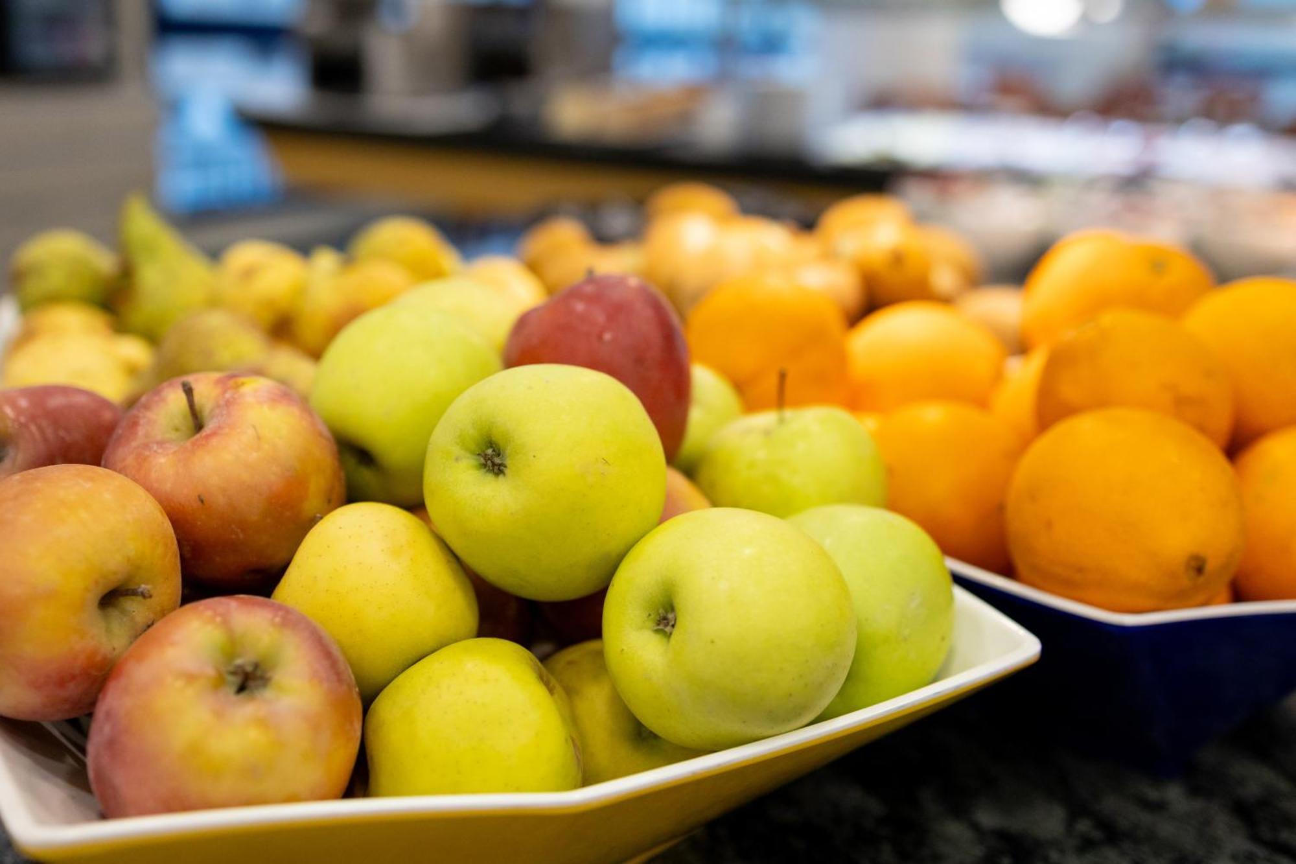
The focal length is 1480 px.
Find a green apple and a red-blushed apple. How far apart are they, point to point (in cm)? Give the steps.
Green apple: pixel (727, 629), depth ≈ 40.5 cm
Red-blushed apple: pixel (225, 712), depth ≈ 38.4 cm
Gap across the image ≈ 13.3 cm
Depth gap = 40.5 − 38.4 = 2.1 cm
Straight-line distance = √(gap across the image² + depth gap²) = √(13.3² + 2.1²) = 13.5 cm
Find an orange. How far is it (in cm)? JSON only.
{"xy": [1126, 511], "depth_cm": 51.4}
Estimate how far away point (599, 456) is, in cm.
43.8
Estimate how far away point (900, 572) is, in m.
0.471
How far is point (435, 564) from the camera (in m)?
0.456
